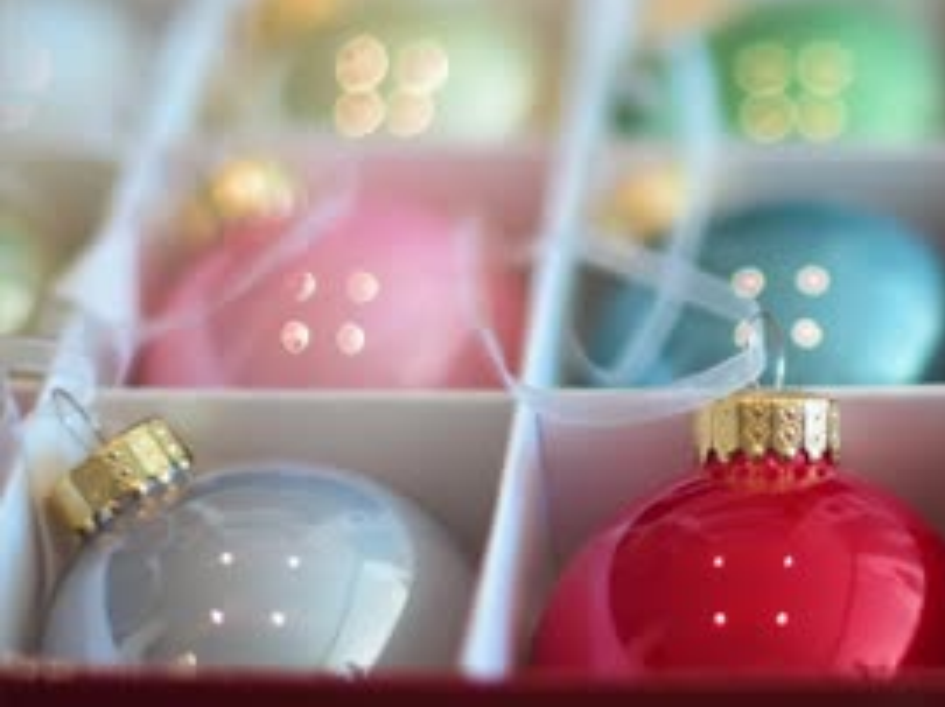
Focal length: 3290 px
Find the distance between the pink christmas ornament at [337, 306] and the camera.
50.5 centimetres

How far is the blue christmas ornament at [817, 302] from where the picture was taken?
50.2 centimetres

